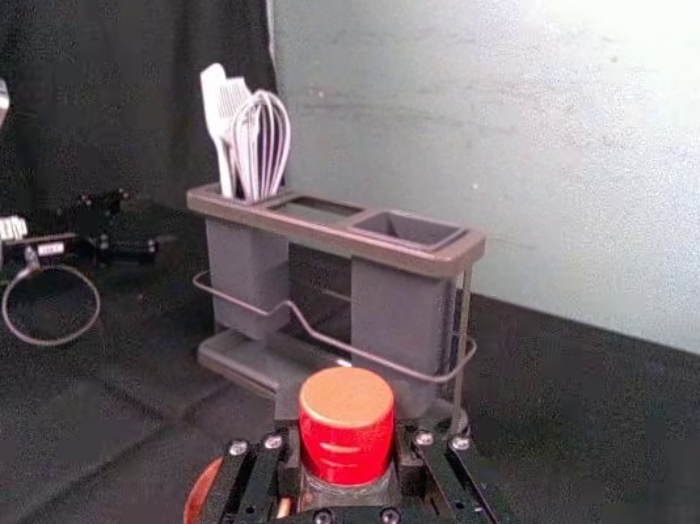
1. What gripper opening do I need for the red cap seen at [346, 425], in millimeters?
about 24 millimeters
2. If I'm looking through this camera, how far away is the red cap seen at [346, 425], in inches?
about 4.8 inches
